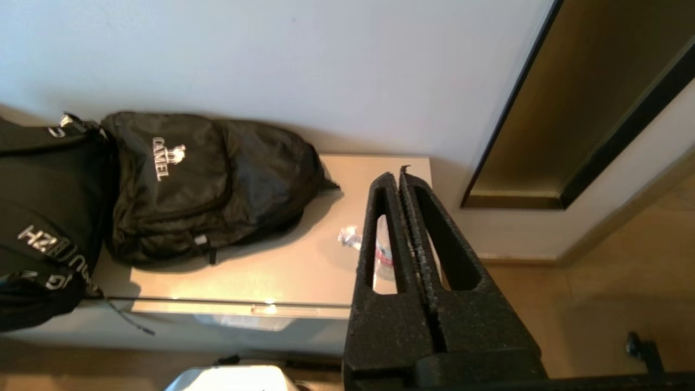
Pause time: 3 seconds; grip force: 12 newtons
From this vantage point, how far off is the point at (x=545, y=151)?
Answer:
0.872 meters
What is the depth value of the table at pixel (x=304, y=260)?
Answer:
0.697 meters
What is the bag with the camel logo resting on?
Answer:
It is resting on a light-coloured table against the wall.
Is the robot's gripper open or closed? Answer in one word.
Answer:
Closed
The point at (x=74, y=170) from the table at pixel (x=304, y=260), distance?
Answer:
0.454 meters
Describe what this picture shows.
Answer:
A black gripper is in front of a pale table against a wall, with two dark bags and a small clear plastic item on it.
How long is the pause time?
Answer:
3 seconds
